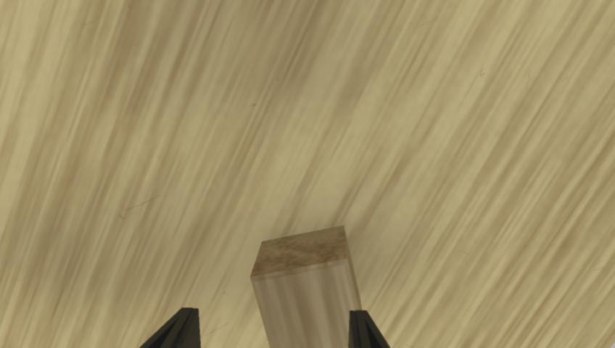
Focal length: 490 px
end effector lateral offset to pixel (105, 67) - left: 5.4 centimeters
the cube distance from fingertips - 1.7 centimeters
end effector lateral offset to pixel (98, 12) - left: 5.4 centimeters
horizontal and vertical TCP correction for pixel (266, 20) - left: 0.5 centimeters / up: 7.7 centimeters
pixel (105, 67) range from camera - 14.7 centimeters
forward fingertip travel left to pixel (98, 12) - 4.3 centimeters
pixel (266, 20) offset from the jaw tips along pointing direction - 4.2 centimeters
